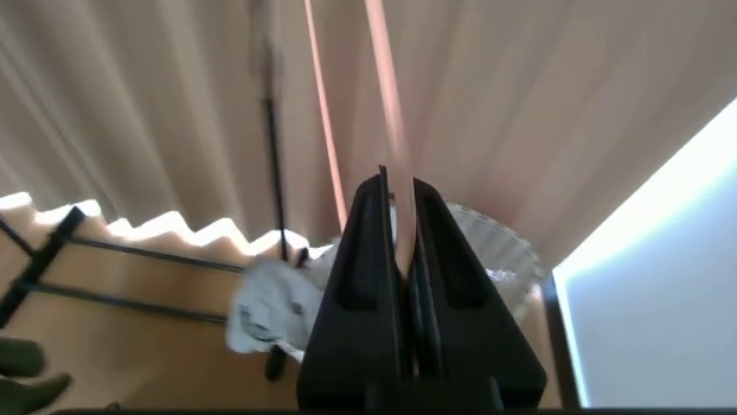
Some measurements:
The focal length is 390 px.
<question>In this picture, how far from the camera is point (156, 302)?</question>
<answer>104.5 cm.</answer>
<question>Need depth of point (95, 176) from the camera.</question>
<answer>104.6 cm.</answer>
<question>Please report the distance between the lens and point (476, 59).</question>
<answer>74.2 cm.</answer>
<question>Please tell me the depth of point (224, 166) as seen from the camera.</question>
<answer>102.0 cm.</answer>
<question>Point (156, 302) from point (616, 345), distance?</question>
<answer>117.8 cm.</answer>
<question>please estimate depth for point (616, 345)</question>
<answer>91.3 cm.</answer>
<question>Compare point (82, 26) with point (587, 198): which one is closer to the camera?</question>
<answer>Point (82, 26).</answer>
<question>How much is the distance from point (224, 166) to point (587, 198)?</question>
<answer>94.6 cm.</answer>
